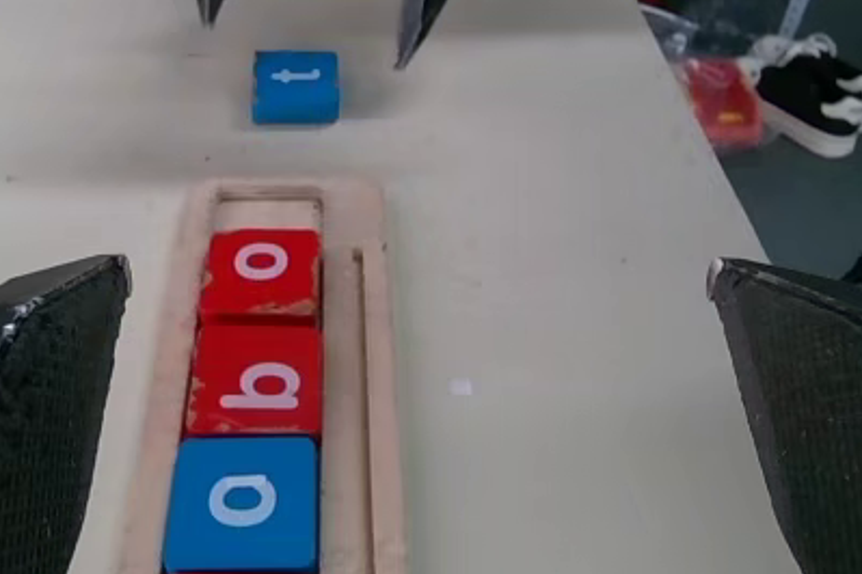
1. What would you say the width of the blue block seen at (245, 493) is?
3.0cm
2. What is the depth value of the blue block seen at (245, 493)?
18.1cm
